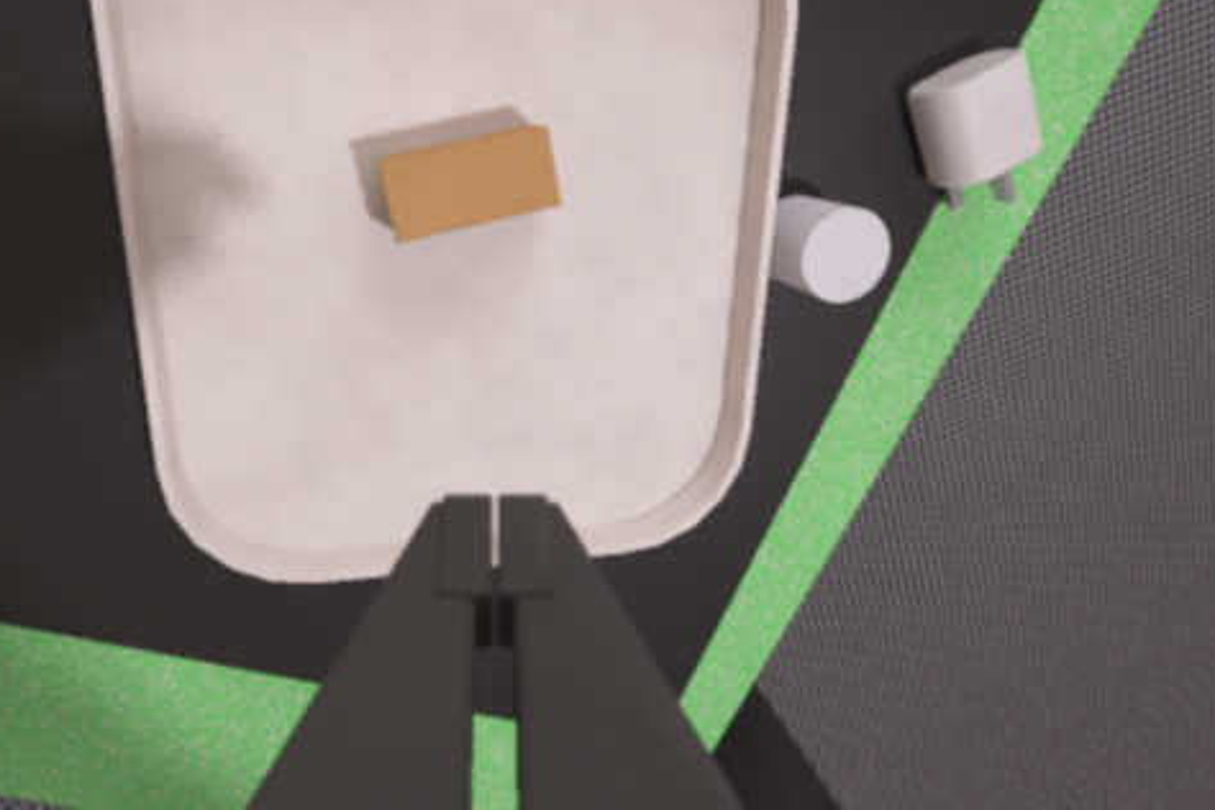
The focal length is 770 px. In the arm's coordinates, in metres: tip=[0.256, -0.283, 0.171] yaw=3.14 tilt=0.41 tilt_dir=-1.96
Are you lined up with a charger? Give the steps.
Charger: at (977, 124)
Where the gripper would land: (413, 267)
Offset right in the image: about 0.234 m
Offset up in the image: about 0.059 m
Image right, in the arm's axes = (cos(yaw), sin(yaw)) = (cos(3.14), sin(3.14)) = (-1.000, 0.002)
Image up, in the arm's axes = (-sin(yaw), cos(yaw)) = (-0.002, -1.000)
Move = offset right * image right + offset up * image up = 0.234 * (-1.000, 0.002) + 0.059 * (-0.002, -1.000) = (-0.234, -0.059) m
New position = tip + move = (0.256, -0.283) + (-0.234, -0.059) = (0.022, -0.342) m
Distance to move = sqrt((-0.234)^2 + (-0.059)^2) = 0.241 m
Lined up (within 0.02 m)? 0.241 >= 0.02, so no
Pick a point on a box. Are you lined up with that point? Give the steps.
Box: at (470, 183)
Where the gripper would land: (413, 267)
Offset right in the image: about 0.021 m
Offset up in the image: about 0.038 m
Image right, in the arm's axes = (cos(yaw), sin(yaw)) = (cos(3.14), sin(3.14)) = (-1.000, 0.002)
Image up, in the arm's axes = (-sin(yaw), cos(yaw)) = (-0.002, -1.000)
Move = offset right * image right + offset up * image up = 0.021 * (-1.000, 0.002) + 0.038 * (-0.002, -1.000) = (-0.021, -0.038) m
New position = tip + move = (0.256, -0.283) + (-0.021, -0.038) = (0.235, -0.321) m
Distance to move = sqrt((-0.021)^2 + (-0.038)^2) = 0.043 m
Lined up (within 0.02 m)? 0.043 >= 0.02, so no
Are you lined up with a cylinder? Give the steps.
Cylinder: at (826, 247)
Where the gripper would land: (413, 267)
Offset right in the image: about 0.166 m
Offset up in the image: about 0.011 m
Image right, in the arm's axes = (cos(yaw), sin(yaw)) = (cos(3.14), sin(3.14)) = (-1.000, 0.002)
Image up, in the arm's axes = (-sin(yaw), cos(yaw)) = (-0.002, -1.000)
Move = offset right * image right + offset up * image up = 0.166 * (-1.000, 0.002) + 0.011 * (-0.002, -1.000) = (-0.166, -0.011) m
New position = tip + move = (0.256, -0.283) + (-0.166, -0.011) = (0.090, -0.294) m
Distance to move = sqrt((-0.166)^2 + (-0.011)^2) = 0.166 m
Lined up (within 0.02 m)? 0.166 >= 0.02, so no
